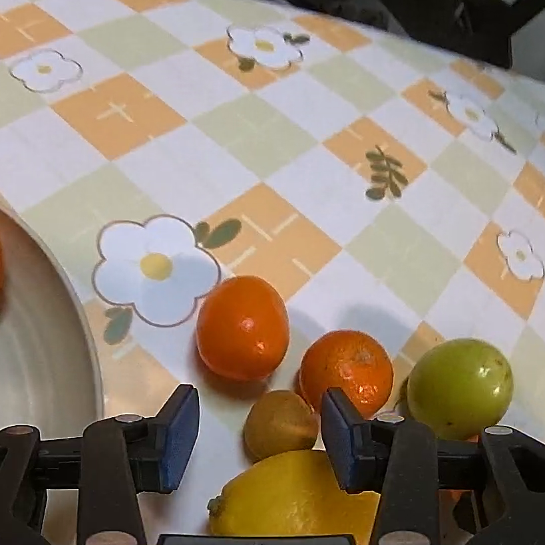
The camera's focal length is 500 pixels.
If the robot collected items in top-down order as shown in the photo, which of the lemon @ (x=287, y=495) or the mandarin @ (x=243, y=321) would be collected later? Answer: The lemon
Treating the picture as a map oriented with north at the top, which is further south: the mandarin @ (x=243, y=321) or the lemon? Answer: The lemon
